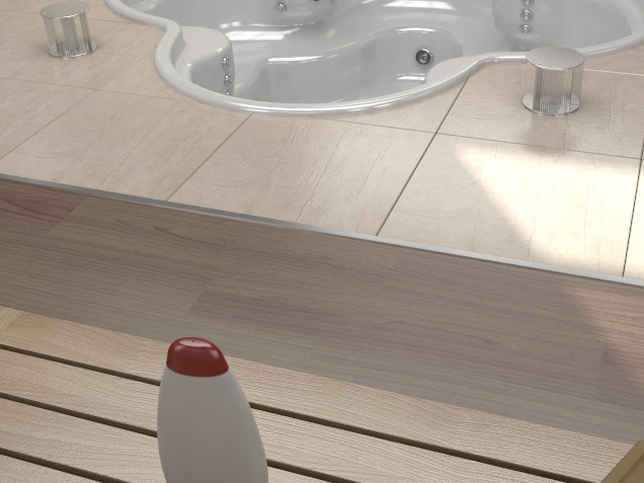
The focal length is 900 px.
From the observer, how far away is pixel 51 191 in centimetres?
210

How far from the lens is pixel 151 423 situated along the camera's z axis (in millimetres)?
1272

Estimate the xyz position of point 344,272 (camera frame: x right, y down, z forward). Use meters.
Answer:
(0.05, 0.06, 1.78)

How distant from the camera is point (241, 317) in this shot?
1678 millimetres

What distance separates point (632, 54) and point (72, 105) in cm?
162

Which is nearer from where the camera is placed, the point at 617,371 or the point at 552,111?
the point at 617,371

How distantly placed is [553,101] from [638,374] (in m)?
1.00

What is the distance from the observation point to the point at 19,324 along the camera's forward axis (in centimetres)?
147

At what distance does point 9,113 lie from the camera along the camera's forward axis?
247cm

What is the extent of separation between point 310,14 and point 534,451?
9.38ft

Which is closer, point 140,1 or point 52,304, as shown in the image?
point 52,304

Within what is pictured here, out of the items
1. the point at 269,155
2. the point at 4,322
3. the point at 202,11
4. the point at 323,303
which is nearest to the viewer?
the point at 4,322

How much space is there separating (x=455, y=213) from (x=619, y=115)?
0.64 m

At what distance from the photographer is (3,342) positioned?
4.71 feet

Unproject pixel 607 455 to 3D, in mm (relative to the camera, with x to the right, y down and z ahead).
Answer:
(373, 279, 1176)

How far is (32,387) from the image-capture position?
1.35 meters

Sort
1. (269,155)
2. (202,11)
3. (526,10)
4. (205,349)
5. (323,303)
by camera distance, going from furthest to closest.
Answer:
(202,11) > (526,10) > (269,155) > (323,303) > (205,349)

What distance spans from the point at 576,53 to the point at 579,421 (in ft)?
3.95

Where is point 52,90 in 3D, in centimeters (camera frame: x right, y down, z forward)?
(-77, -43, 258)

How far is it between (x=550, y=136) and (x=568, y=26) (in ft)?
4.40

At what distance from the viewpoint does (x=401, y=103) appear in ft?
7.84

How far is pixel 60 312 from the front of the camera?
1.72 metres

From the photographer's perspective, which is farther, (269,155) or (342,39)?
(342,39)
